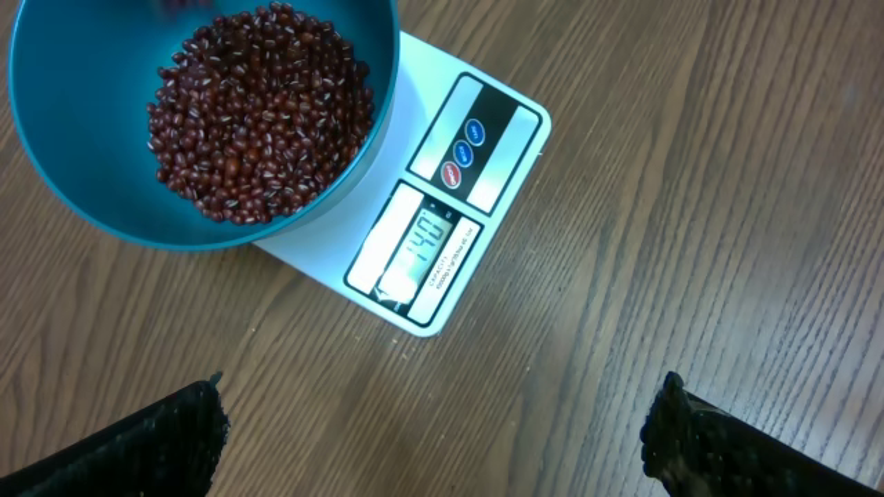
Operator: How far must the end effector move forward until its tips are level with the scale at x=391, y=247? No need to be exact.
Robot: Approximately 16 cm.
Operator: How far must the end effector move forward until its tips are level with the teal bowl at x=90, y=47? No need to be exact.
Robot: Approximately 16 cm.
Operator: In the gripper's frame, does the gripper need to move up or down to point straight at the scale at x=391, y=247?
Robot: For pointing at the scale at x=391, y=247, the required vertical shift in the gripper frame is down.
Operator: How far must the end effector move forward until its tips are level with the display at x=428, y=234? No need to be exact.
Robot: Approximately 16 cm.
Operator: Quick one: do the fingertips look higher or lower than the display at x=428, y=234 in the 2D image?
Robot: In the 2D image, the fingertips appear lower than the display at x=428, y=234.
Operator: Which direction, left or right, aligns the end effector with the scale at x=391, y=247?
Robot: Pretty sure it's left.
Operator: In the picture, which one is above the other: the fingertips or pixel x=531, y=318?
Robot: Pixel x=531, y=318 appears above the fingertips in the picture.
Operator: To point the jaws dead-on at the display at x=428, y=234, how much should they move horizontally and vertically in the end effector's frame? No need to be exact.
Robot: Aligning the claw with the display at x=428, y=234 in the tool frame takes 1 cm to the left and 3 cm down.
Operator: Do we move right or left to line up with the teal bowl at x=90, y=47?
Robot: Left, that's it.
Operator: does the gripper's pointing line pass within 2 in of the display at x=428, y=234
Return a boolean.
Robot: true
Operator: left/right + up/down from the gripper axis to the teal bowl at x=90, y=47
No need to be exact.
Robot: You'd move 17 cm to the left and 7 cm up.
